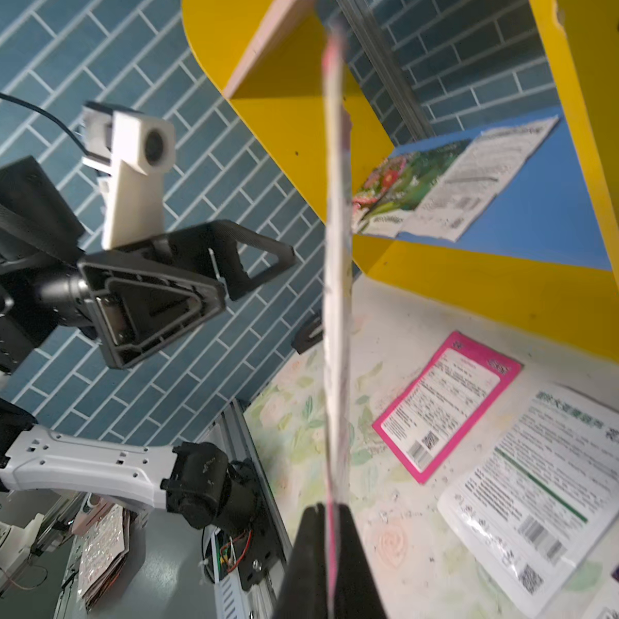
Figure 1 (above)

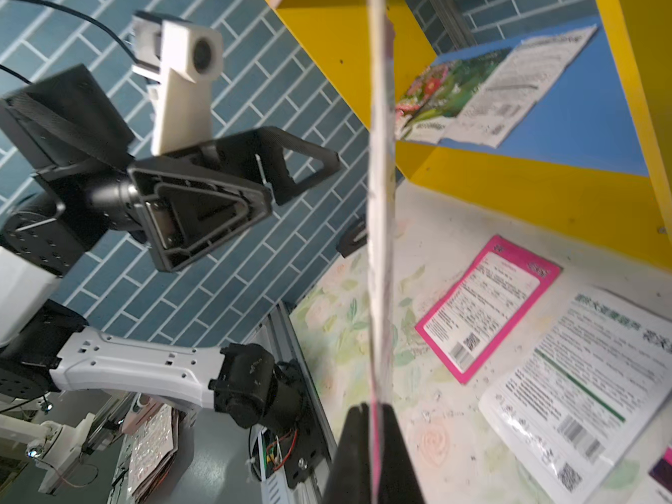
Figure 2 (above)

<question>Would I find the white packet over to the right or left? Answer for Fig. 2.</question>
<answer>Right</answer>
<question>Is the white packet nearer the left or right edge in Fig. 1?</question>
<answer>Right</answer>
